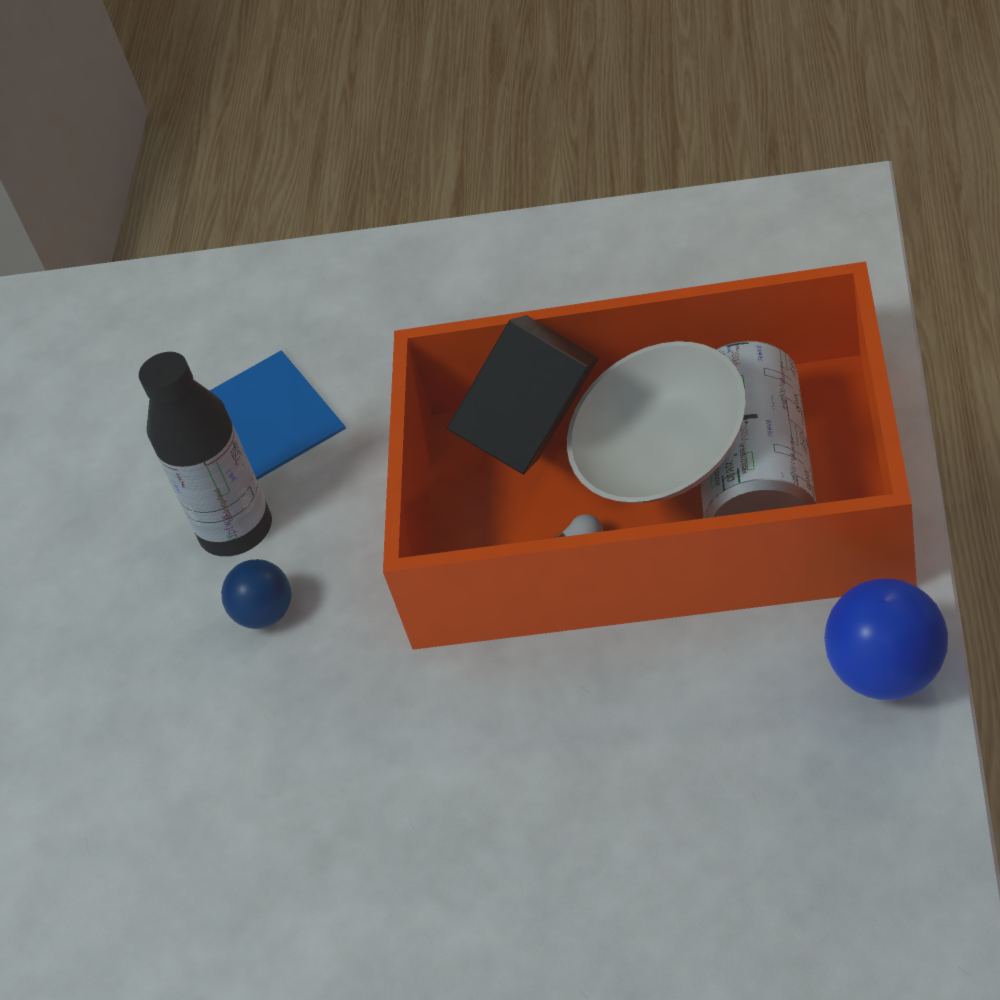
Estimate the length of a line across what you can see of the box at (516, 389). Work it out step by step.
Actual size ≈ 5.6 cm
Edge pixels: (481, 369), (563, 417)
Size in pixels = √((563 − 481)² + (417 − 369)²) = 95 px
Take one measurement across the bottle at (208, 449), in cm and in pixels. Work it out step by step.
Actual size ≈ 4.9 cm
Edge pixels: (164, 470), (237, 436)
Size in pixels = √((237 − 164)² + (470 − 436)²) = 81 px
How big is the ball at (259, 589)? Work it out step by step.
Actual size ≈ 4.2 cm
Edge pixels: (231, 618), (280, 569)
Size in pixels = √((280 − 231)² + (618 − 569)²) = 69 px
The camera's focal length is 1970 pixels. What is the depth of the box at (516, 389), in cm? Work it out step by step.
Distance = focal length × actual size / size in pixels = 1970 × 5.6 / 95 = 116.1 cm
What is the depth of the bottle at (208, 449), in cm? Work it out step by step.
Distance = focal length × actual size / size in pixels = 1970 × 4.9 / 81 = 119.2 cm
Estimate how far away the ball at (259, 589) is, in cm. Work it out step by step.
Distance = focal length × actual size / size in pixels = 1970 × 4.2 / 69 = 119.9 cm
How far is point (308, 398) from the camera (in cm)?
134.4
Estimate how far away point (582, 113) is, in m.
2.910
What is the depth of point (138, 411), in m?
1.373
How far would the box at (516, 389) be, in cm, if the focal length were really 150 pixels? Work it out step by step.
Distance = focal length × actual size / size in pixels = 150 × 5.6 / 95 = 8.8 cm
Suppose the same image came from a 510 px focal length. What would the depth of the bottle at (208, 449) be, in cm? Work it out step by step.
Distance = focal length × actual size / size in pixels = 510 × 4.9 / 81 = 30.9 cm
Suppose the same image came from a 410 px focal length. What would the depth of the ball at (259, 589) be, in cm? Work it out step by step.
Distance = focal length × actual size / size in pixels = 410 × 4.2 / 69 = 25.0 cm
